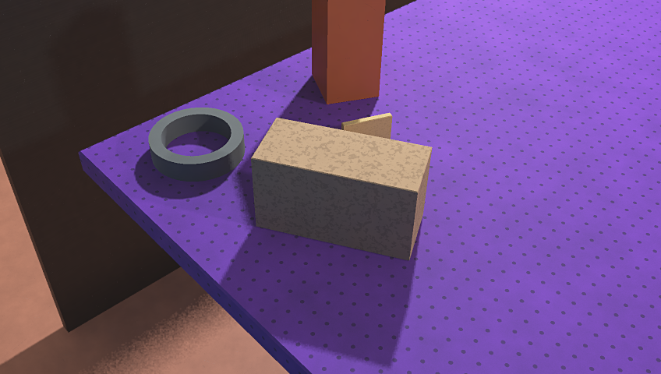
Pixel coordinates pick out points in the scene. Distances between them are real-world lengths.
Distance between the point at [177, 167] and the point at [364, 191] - 22.1 centimetres
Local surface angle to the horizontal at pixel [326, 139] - 0 degrees
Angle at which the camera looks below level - 41 degrees
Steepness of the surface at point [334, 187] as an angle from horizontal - 90 degrees
